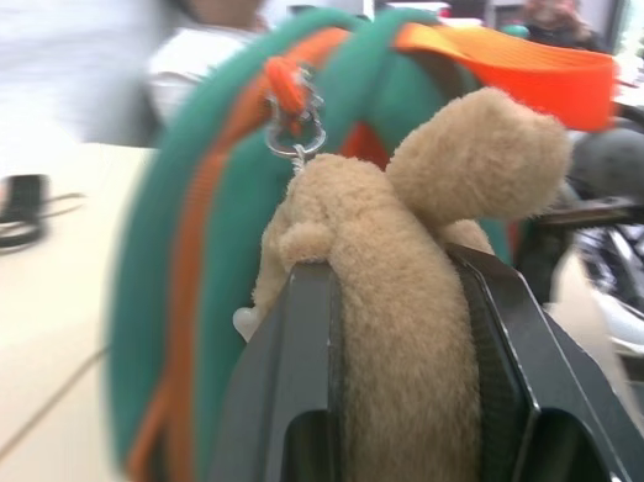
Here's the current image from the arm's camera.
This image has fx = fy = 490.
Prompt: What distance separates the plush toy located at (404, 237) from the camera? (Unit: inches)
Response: 3.3 inches

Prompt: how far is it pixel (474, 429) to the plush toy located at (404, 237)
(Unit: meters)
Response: 0.032 meters

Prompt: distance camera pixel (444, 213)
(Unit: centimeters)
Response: 8.6 centimeters

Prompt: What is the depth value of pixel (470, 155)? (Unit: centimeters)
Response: 7.7 centimeters

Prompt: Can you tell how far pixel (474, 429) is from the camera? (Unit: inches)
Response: 2.7 inches

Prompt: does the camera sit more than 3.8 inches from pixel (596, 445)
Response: No

